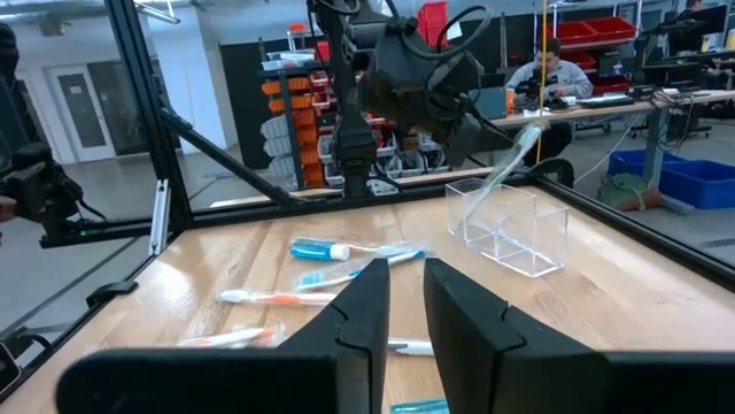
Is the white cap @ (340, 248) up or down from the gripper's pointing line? down
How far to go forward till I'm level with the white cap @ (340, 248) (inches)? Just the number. 15.3
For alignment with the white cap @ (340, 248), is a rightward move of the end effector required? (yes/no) no
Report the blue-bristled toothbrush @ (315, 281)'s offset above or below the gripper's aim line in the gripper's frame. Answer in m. down by 0.198
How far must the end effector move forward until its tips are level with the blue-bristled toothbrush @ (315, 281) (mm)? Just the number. 321
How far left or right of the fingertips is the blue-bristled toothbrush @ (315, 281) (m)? left by 0.081
